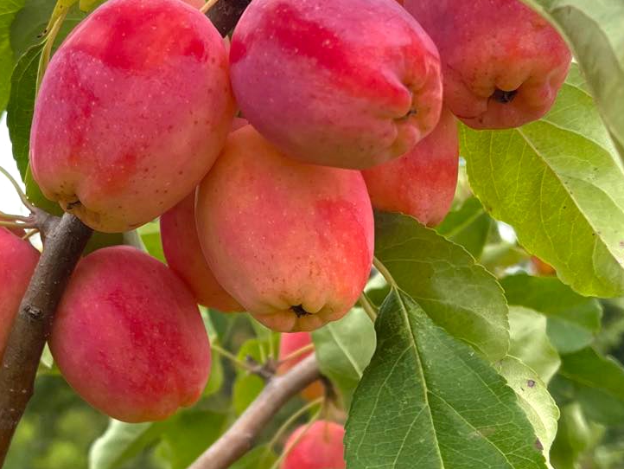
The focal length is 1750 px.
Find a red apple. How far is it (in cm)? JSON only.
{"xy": [131, 109], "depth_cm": 31.3}
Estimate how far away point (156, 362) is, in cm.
35.6
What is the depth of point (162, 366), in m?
0.358
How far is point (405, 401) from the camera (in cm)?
33.9
